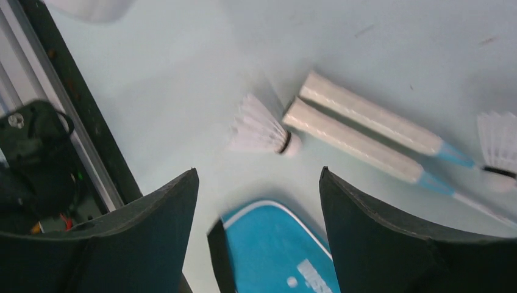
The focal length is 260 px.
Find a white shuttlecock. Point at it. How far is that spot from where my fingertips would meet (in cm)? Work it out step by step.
Where the fingertips would meet: at (257, 176), depth ≈ 14.9 cm
White shuttlecock: at (496, 124), depth ≈ 26.0 cm
Forward = object depth − fingertip depth = 26.0 − 14.9 = 11.1 cm
Right of the fingertips ≈ 23.7 cm
Down from the fingertips ≈ -3.9 cm
Distance = √(forward² + right² + down²) = √(11.1² + 23.7² + (-3.9)²) = 26.5 cm
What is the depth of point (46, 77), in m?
0.30
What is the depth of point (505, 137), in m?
0.26
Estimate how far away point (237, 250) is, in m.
0.28
